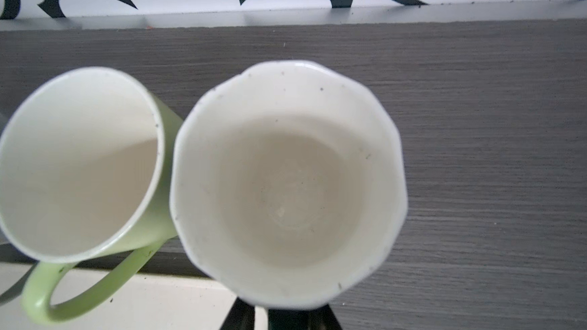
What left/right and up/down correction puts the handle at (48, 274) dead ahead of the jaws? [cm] left: 10.7 centimeters; up: 0.3 centimeters
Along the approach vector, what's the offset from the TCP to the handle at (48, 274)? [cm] 0.8 centimeters
